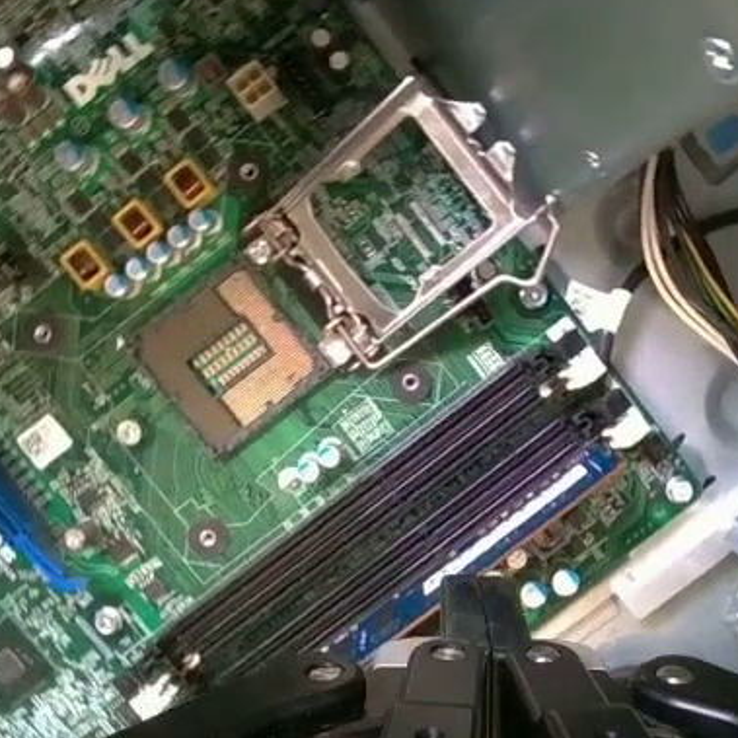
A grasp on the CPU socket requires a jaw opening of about 4.0 centimeters.
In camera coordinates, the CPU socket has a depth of 21.9 centimeters.
